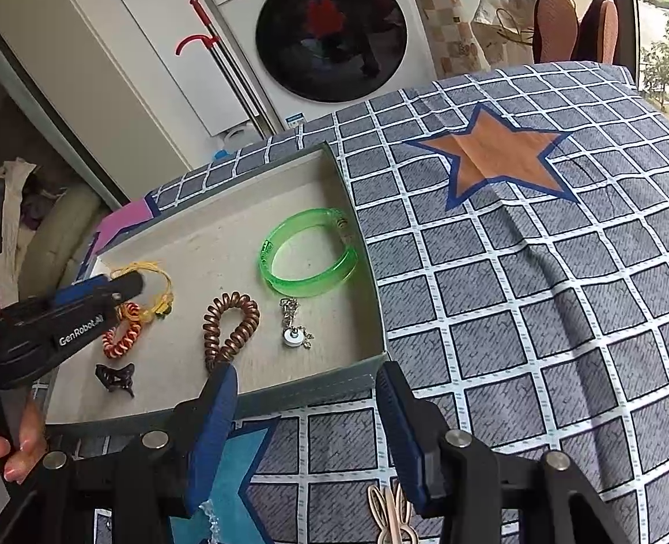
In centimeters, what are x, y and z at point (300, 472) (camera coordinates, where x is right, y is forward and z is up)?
(-1.6, 16.7, -10.6)

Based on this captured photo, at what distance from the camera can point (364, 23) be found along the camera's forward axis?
37.04 inches

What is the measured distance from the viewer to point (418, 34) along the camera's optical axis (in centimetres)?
99.2

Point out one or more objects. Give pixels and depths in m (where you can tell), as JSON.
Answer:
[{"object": "clear beaded strand", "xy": [205, 535]}, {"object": "blue star", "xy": [239, 494], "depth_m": 0.166}, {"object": "beige hair clip", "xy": [395, 529], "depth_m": 0.132}]

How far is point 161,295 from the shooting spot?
27.7 cm

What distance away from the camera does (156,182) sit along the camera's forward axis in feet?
3.282

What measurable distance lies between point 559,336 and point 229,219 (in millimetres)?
291

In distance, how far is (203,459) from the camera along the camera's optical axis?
0.074 m

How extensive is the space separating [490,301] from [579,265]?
0.067 metres

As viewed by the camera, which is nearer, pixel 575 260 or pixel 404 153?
pixel 575 260

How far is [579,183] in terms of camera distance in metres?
0.219

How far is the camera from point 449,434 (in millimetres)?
77

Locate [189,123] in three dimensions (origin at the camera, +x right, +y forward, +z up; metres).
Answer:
(-0.493, 1.080, 0.523)

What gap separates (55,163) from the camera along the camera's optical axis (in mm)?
921

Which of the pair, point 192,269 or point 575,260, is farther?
point 192,269

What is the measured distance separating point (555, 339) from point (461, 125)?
0.226 metres

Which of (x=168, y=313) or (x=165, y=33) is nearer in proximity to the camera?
(x=168, y=313)

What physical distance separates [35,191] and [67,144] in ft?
0.784
